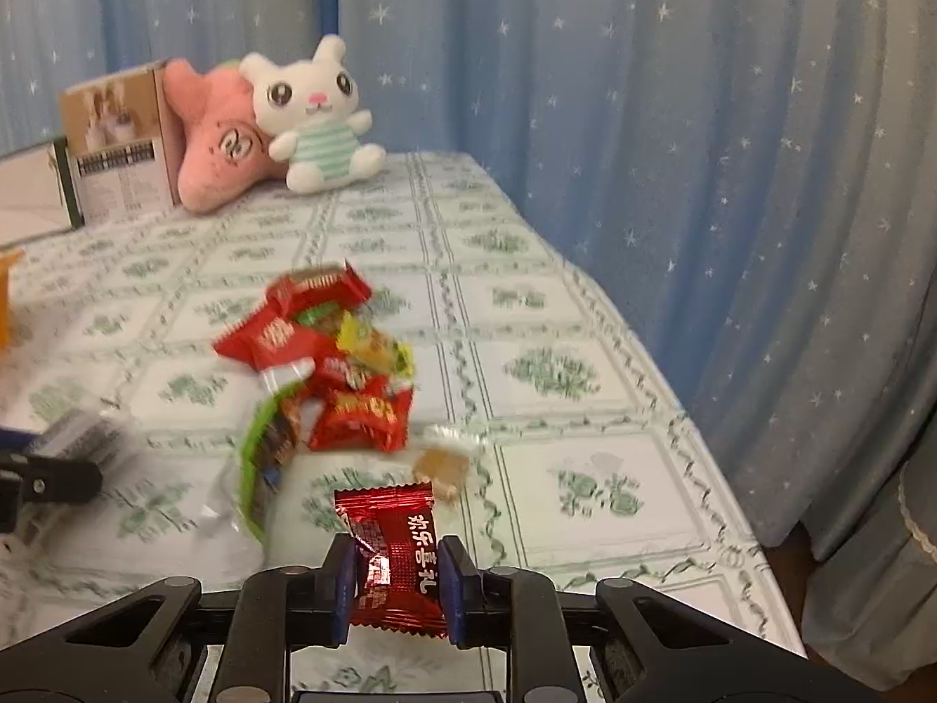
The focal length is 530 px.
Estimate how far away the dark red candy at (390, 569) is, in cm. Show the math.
Physical size ≈ 4.0 cm
Edge pixels: (382, 487), (397, 631)
Apparent size = √((397 - 382)² + (631 - 487)²) = 145 px
Depth = focal length · physical size / apparent size = 530 · 4.0 / 145 = 14.6 cm
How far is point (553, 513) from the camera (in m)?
0.214
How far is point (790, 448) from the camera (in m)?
0.874
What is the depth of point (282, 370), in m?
0.256
